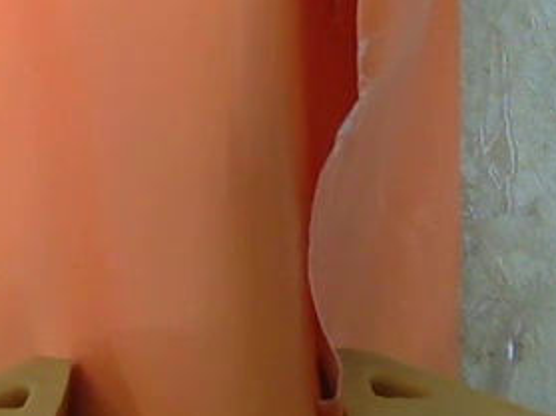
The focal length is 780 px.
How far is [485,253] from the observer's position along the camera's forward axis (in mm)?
142

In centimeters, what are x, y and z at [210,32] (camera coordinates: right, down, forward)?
(-0.7, -1.7, 7.5)

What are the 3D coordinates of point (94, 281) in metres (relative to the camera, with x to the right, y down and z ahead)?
(-0.019, 0.008, 0.082)

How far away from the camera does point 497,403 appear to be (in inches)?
3.22

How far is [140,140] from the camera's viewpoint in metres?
0.08

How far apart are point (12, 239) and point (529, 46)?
0.09m

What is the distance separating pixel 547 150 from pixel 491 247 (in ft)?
0.06

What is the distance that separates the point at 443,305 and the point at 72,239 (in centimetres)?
7.5

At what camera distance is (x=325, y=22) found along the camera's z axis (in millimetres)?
81

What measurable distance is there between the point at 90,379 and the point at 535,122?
0.09m

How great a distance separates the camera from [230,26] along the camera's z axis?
0.246 ft

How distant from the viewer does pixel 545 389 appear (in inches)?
5.38

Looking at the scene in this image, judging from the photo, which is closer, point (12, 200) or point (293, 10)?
point (293, 10)

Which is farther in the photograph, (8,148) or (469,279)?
(469,279)

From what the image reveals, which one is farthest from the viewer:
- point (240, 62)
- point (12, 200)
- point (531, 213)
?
point (531, 213)

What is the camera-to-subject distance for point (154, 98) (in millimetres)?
77

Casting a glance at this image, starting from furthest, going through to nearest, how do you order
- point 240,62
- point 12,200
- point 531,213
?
point 531,213, point 12,200, point 240,62

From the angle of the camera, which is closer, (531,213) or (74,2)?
(74,2)

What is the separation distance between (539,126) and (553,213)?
1.5 centimetres

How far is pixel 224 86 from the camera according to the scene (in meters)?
0.07

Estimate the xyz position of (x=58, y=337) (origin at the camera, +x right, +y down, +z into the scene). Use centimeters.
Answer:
(-2.4, 1.4, 8.7)

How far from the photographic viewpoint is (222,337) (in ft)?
0.24
